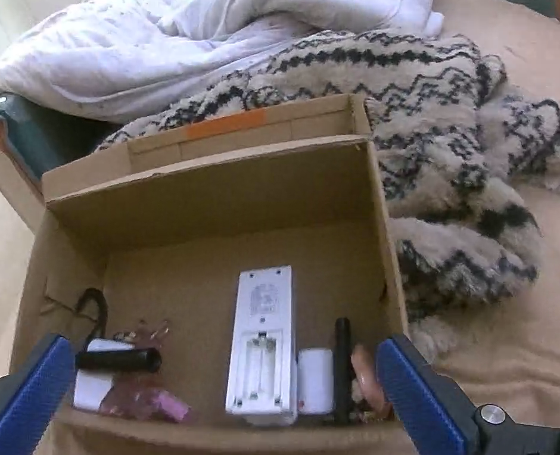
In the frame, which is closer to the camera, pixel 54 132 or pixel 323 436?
pixel 323 436

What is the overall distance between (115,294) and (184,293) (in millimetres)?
82

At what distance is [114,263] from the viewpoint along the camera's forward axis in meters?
0.36

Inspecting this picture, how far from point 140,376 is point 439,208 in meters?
0.29

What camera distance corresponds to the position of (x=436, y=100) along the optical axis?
14.12 inches

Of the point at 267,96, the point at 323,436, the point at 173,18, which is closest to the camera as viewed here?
the point at 323,436

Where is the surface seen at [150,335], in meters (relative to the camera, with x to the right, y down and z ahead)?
(-0.117, 0.100, 0.311)

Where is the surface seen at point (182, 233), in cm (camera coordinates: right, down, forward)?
(-9.3, 0.5, 33.9)

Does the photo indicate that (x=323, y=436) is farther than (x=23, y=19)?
No

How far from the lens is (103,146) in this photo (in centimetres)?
47.8

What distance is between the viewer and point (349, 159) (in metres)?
0.25

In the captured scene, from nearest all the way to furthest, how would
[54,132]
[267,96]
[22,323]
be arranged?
[22,323], [267,96], [54,132]

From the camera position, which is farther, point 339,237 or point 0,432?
point 339,237

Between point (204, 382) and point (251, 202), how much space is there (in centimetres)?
15.3

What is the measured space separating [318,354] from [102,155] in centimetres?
32.4

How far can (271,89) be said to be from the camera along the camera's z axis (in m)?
0.45

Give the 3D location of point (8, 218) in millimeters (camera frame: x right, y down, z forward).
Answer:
(-1444, -57, 1575)

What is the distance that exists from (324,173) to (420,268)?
100 millimetres

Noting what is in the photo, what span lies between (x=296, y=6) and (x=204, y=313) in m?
0.59

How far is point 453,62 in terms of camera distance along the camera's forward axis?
39.0cm

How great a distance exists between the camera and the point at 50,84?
1.602 feet

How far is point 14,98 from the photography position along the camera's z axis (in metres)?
0.48

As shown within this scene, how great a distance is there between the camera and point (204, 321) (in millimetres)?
309
